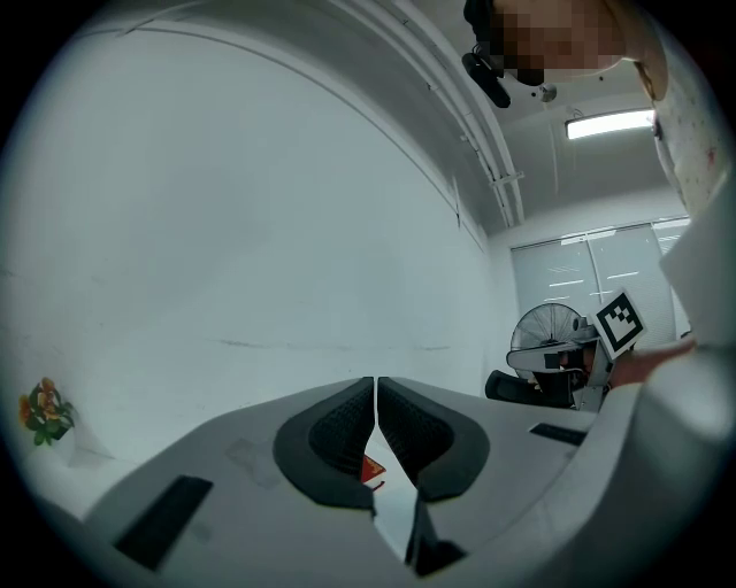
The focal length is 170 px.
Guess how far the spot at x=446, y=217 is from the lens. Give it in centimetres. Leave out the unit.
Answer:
110.1
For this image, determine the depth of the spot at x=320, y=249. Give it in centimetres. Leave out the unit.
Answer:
44.9
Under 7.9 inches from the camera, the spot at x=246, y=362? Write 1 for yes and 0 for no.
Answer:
0
